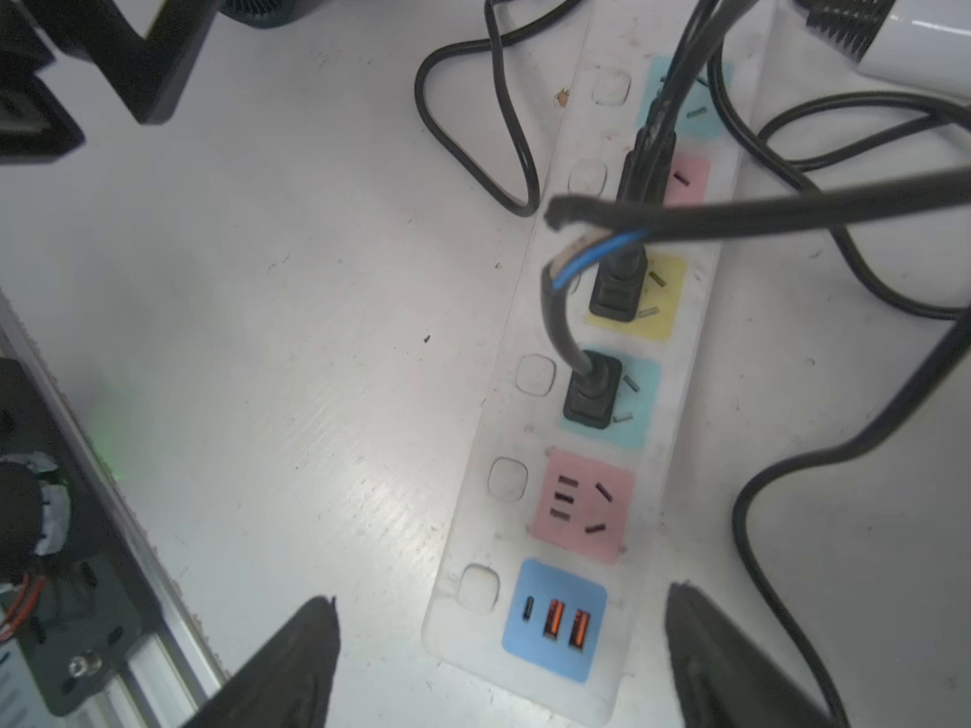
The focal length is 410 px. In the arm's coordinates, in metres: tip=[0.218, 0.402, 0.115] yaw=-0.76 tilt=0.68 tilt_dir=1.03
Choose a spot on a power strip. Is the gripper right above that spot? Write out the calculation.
Power strip: at (533, 603)
Going straight down, the gripper lands at: (519, 549)
Offset right in the image ≈ 0.005 m
Offset up in the image ≈ -0.019 m
Image right, in the arm's axes = (cos(yaw), sin(yaw)) = (cos(-0.76), sin(-0.76)) = (0.725, -0.689)
Image up, in the arm's axes = (-sin(yaw), cos(yaw)) = (0.689, 0.725)
Move = offset right · image right + offset up · image up = 0.005 · (0.725, -0.689) + (-0.019) · (0.689, 0.725) = (-0.009, -0.017) m
Goal = tip + move = (0.218, 0.402) + (-0.009, -0.017) = (0.209, 0.385) m
Length of the move = √((-0.009)² + (-0.017)²) = 0.019 m
Lined up (within 0.02 m)? 0.019 < 0.02, so yes
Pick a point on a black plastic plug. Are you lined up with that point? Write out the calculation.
Black plastic plug: at (590, 399)
Going straight down, the gripper lands at: (519, 549)
Offset right in the image ≈ 0.030 m
Offset up in the image ≈ 0.056 m
Image right, in the arm's axes = (cos(yaw), sin(yaw)) = (cos(-0.76), sin(-0.76)) = (0.725, -0.689)
Image up, in the arm's axes = (-sin(yaw), cos(yaw)) = (0.689, 0.725)
Move = offset right · image right + offset up · image up = 0.030 · (0.725, -0.689) + 0.056 · (0.689, 0.725) = (0.060, 0.020) m
Goal = tip + move = (0.218, 0.402) + (0.060, 0.020) = (0.278, 0.422) m
Length of the move = √(0.060² + 0.020²) = 0.063 m
Lined up (within 0.02 m)? 0.063 ≥ 0.02, so no
